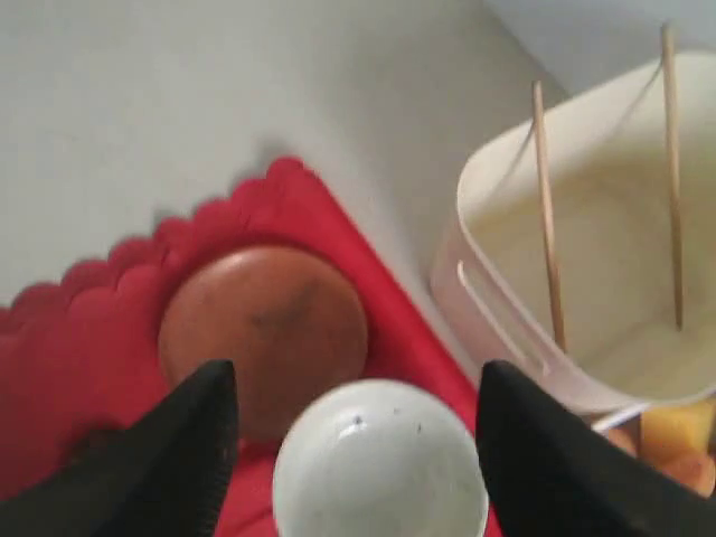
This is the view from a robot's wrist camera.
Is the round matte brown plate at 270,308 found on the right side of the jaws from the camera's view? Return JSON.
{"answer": false}

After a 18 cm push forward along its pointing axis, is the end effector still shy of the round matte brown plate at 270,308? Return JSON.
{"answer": true}

